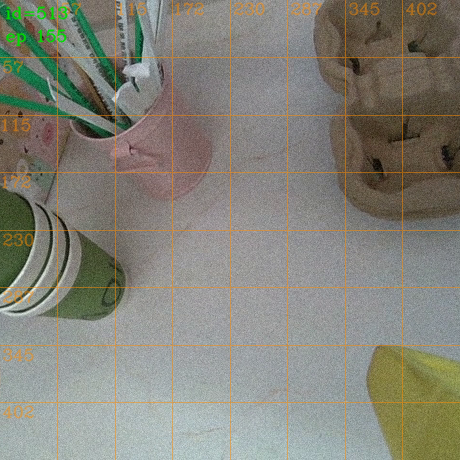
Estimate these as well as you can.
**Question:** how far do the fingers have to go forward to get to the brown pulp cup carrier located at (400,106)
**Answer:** Around 22.0 cm

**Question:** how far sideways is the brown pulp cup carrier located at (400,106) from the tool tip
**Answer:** Right: 16.1 cm

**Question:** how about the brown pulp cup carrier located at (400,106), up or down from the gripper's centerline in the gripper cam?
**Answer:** Up

